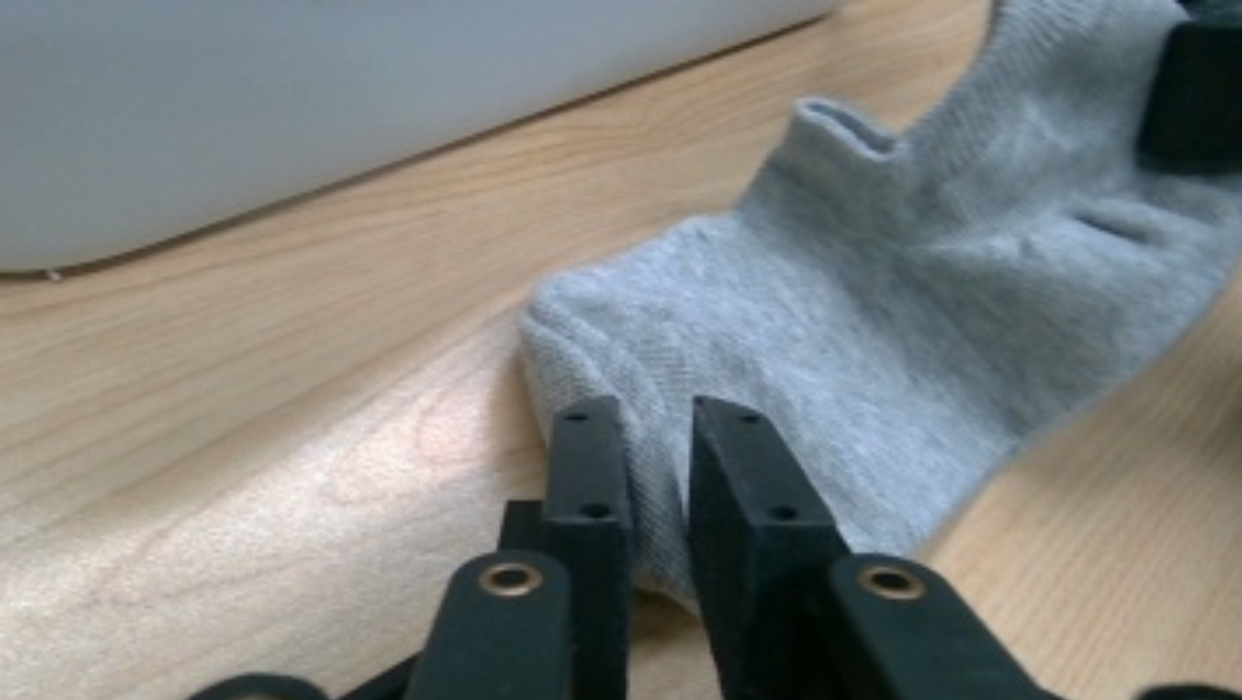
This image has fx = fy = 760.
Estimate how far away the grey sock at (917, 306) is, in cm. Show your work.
Real span ≈ 7.5 cm
Edges: (792, 128), (1017, 449)
Span in pixels = √((1017 − 792)² + (449 − 128)²) = 392 px
Depth = focal length × real span ÷ span in pixels = 760 × 7.5 ÷ 392 = 14.5 cm
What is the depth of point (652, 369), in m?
0.116
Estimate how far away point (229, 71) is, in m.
0.108
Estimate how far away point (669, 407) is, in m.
0.113
